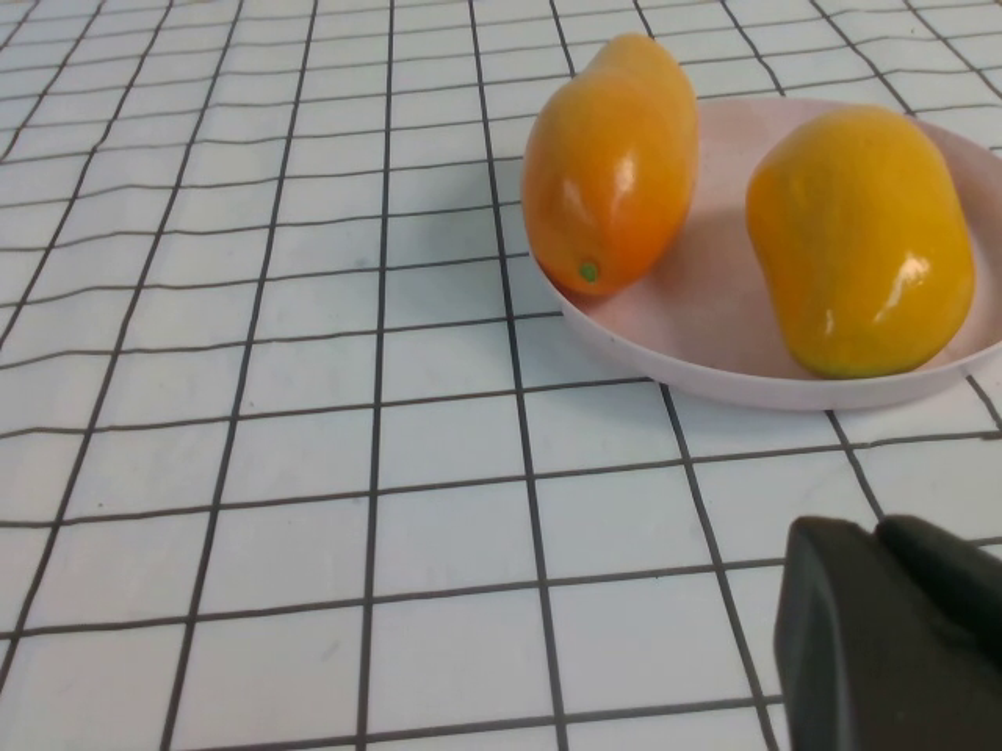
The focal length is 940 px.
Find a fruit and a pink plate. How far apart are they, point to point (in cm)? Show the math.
Fruit: pixel (614, 140), depth ≈ 30.9 cm
Pink plate: pixel (694, 324), depth ≈ 33.4 cm
Gap across the image ≈ 6.6 cm
Depth gap = 33.4 − 30.9 = 2.5 cm
Distance = √(gap across the image² + depth gap²) = √(6.6² + 2.5²) = 7.1 cm
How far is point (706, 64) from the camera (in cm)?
49.4
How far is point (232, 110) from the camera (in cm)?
49.7
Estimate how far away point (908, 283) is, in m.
0.271
